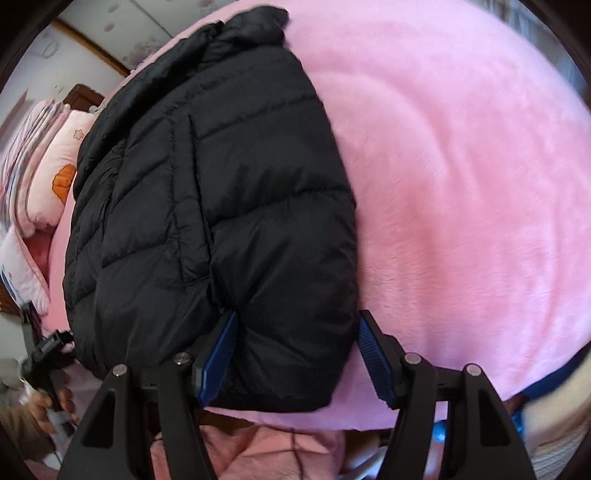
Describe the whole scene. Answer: A black quilted garment lies on a bed with a plush pink cover, seen through a wide-angle lens. Two black gripper jaws with blue pads reach in from the bottom, close to the garment's lower edge. At the left are pillows and striped fabric, with a hand near another black gripper below them.
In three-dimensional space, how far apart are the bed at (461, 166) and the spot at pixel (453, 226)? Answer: 43 mm
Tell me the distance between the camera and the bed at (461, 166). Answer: 106 mm
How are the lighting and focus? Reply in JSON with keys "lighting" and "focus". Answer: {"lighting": "bright enough to see clearly", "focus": "mostly sharp, softer in the background"}
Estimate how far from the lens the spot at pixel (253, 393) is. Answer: 101 mm
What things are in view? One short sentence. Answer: A black quilted garment, a pink bed, pillows, folded striped fabric, black gripper jaws with blue pads, part of another gripper and a person's hand are in view.
